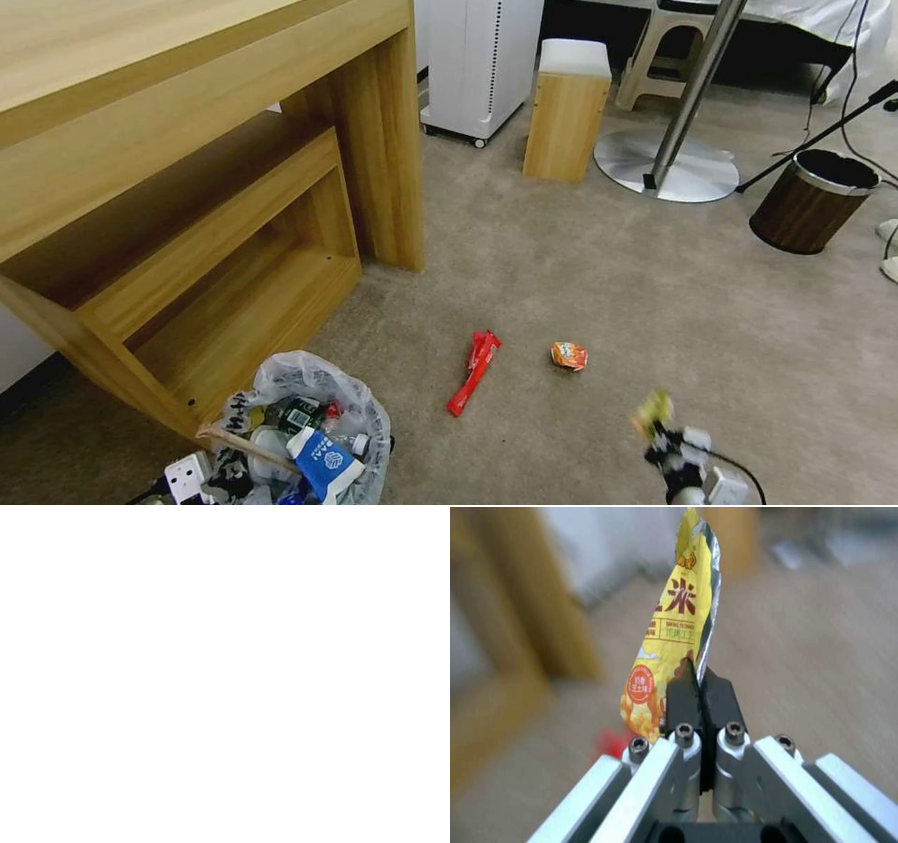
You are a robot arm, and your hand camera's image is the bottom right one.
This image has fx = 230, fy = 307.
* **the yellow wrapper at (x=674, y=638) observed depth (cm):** 16.5
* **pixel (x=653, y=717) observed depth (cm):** 17.1
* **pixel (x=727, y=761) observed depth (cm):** 9.4
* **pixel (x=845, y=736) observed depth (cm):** 42.2
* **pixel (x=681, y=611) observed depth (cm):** 16.4
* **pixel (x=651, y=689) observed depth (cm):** 17.2
